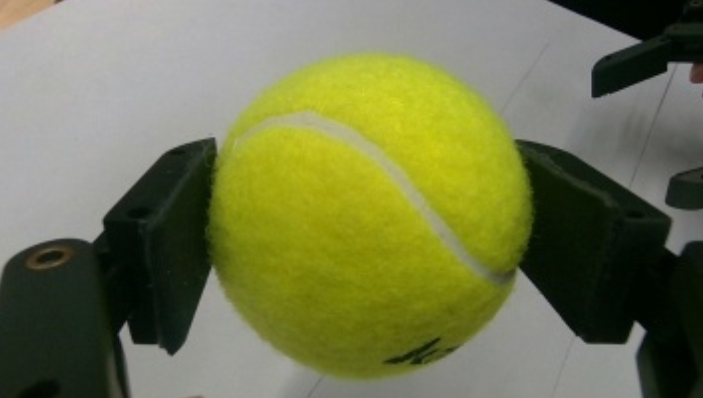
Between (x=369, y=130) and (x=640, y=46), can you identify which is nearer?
(x=369, y=130)

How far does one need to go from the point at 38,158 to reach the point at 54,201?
0.033m

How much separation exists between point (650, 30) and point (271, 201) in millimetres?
559

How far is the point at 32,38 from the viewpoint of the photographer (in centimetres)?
27.9

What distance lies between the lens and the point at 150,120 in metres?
0.253

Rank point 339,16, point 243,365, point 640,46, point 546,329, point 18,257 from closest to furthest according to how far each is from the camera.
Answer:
point 18,257, point 243,365, point 546,329, point 640,46, point 339,16

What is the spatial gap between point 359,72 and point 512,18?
336 millimetres

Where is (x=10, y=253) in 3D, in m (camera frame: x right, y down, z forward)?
(-0.162, 0.026, 0.196)

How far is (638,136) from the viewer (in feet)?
1.020

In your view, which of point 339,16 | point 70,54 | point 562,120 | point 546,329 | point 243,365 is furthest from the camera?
point 339,16

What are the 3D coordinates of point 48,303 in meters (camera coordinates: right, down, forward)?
(-0.045, 0.015, 0.061)

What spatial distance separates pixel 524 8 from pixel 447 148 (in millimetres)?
360

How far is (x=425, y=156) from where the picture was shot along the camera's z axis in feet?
0.256

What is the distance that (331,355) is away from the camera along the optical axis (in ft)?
0.282

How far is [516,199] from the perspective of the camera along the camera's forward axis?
8.9 centimetres

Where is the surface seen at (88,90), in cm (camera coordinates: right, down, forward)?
(-16.3, -6.7, 26.0)

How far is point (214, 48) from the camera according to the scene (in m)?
0.297

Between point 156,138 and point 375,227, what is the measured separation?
0.691ft

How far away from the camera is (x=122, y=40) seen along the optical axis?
0.290 m

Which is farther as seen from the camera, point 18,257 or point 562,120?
point 562,120

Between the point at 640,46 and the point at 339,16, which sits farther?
the point at 339,16

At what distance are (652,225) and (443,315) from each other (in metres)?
0.039

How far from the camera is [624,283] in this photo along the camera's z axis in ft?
0.265
